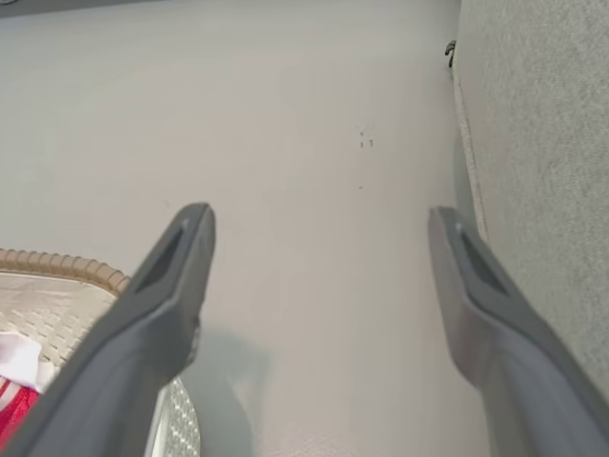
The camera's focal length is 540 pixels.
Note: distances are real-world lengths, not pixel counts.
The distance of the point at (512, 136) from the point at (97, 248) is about 35.9 centimetres.
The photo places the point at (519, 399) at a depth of 7.1 centimetres.
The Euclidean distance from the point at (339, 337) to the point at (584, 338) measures 24.6 centimetres.
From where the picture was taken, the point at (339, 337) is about 39.7 centimetres away.
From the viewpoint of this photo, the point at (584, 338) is 16.3 centimetres away.
